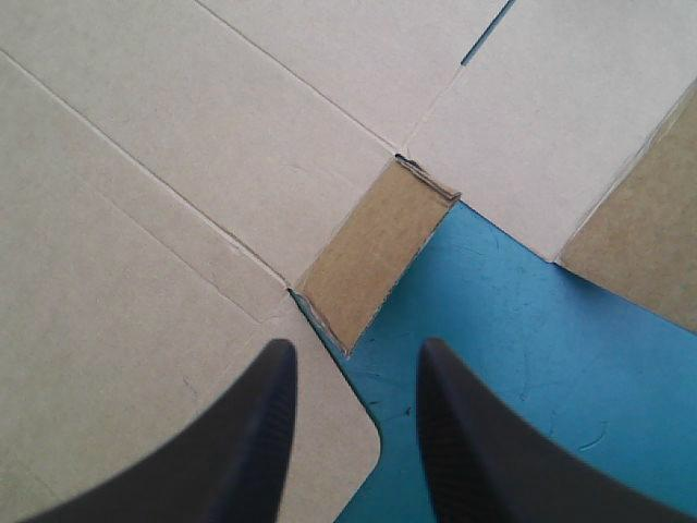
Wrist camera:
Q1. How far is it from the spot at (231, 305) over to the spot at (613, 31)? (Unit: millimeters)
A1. 259 mm.

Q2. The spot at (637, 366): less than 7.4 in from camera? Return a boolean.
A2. False

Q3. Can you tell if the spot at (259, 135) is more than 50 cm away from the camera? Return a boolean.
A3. False

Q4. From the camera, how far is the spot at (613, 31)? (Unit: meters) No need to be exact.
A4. 0.29 m.

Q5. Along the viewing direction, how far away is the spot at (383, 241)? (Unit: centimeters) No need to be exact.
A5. 26 cm.

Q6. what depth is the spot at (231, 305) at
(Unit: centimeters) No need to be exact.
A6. 31 cm.

